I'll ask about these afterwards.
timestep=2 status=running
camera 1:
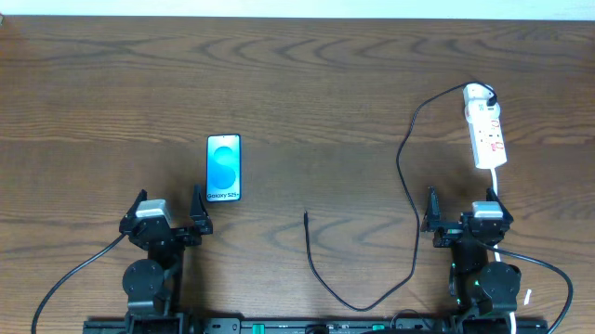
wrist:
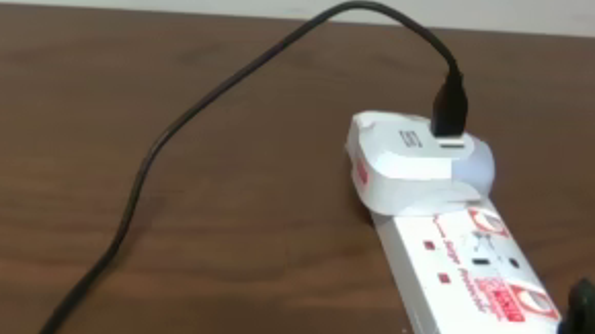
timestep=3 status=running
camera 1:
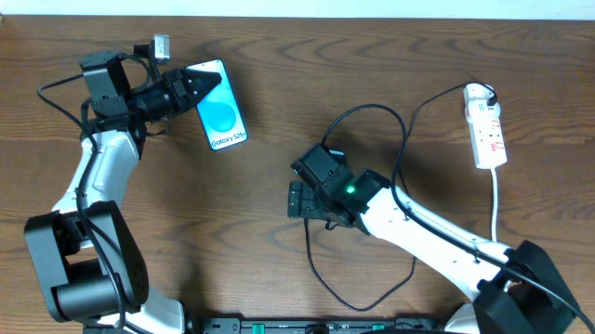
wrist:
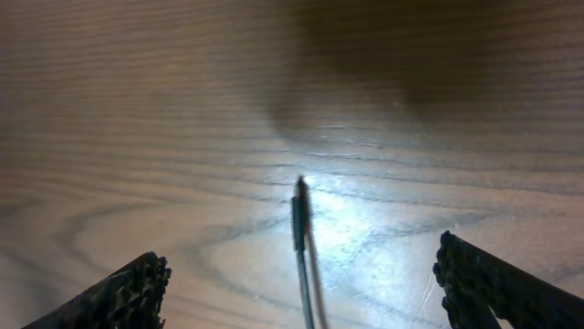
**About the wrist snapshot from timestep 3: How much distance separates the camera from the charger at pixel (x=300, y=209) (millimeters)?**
168

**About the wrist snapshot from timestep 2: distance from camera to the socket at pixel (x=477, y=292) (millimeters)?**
317

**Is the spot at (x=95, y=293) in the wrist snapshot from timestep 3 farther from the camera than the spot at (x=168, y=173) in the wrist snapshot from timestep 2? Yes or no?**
No

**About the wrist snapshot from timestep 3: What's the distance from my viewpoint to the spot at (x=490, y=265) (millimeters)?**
70

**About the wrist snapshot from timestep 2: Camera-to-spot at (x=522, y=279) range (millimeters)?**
329

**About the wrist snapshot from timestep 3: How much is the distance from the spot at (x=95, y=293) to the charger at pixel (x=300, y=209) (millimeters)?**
113

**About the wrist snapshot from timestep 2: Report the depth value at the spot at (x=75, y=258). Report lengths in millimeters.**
328

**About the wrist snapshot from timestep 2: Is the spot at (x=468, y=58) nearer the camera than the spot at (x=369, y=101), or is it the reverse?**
spot at (x=369, y=101)

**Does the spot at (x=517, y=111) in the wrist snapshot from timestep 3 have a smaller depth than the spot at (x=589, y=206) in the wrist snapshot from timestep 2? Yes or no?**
Yes

